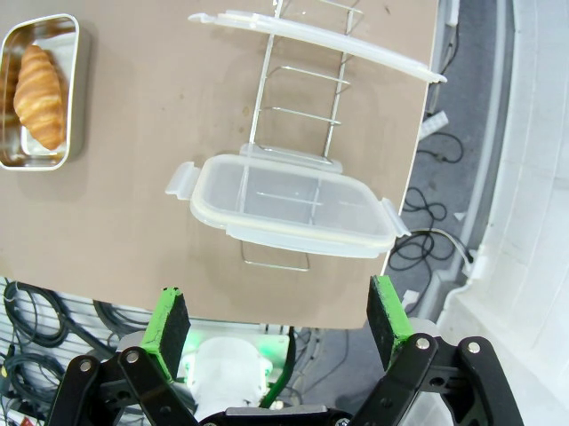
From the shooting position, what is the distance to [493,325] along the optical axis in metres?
1.268

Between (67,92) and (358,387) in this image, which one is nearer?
(67,92)

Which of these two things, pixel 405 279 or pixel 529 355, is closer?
pixel 529 355

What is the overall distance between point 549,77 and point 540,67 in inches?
3.11

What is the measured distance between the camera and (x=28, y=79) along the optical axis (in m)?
0.261

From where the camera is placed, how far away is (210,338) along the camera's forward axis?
489mm

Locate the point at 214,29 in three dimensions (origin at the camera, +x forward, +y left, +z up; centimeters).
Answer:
(33.5, 8.8, 22.8)

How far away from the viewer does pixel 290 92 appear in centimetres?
37.0

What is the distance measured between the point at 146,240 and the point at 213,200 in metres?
0.172

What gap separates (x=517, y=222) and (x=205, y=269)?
4.657 ft

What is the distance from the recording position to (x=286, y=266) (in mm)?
422

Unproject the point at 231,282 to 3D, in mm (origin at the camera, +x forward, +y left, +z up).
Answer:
(415, 74, -84)

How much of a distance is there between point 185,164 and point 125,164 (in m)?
0.078

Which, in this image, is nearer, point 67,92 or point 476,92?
point 67,92

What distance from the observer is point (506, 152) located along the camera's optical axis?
1.305 metres

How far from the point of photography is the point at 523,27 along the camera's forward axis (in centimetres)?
109.0

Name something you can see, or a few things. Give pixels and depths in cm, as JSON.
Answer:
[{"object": "rack", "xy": [302, 114], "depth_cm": 37.9}]

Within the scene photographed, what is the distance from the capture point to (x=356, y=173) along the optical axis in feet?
1.339
